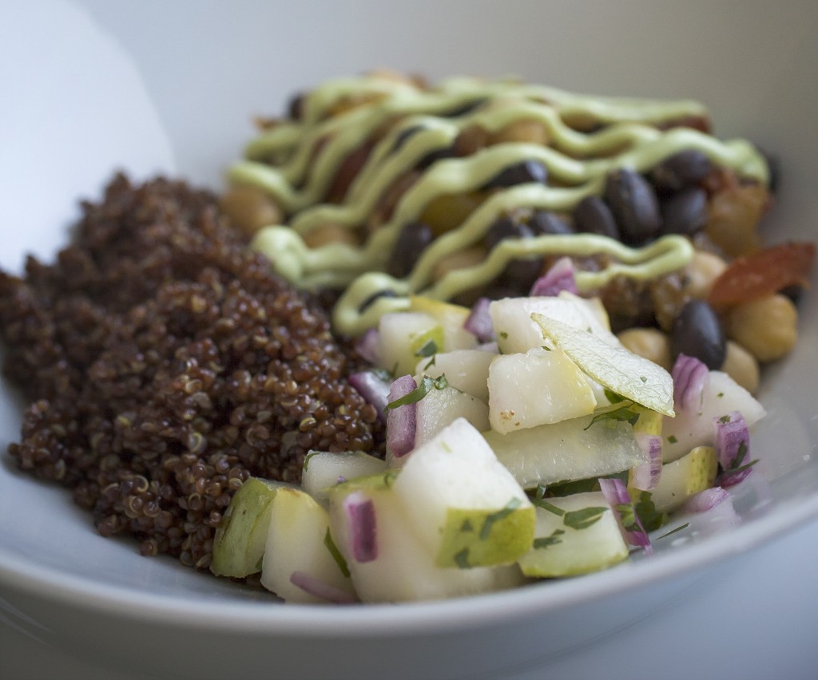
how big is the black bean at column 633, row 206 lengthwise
13 mm.
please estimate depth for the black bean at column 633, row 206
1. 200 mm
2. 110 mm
1. 200 mm
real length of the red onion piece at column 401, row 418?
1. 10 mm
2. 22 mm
1. 10 mm
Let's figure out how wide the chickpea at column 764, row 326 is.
11 mm.
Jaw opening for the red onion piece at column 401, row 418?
4 mm.
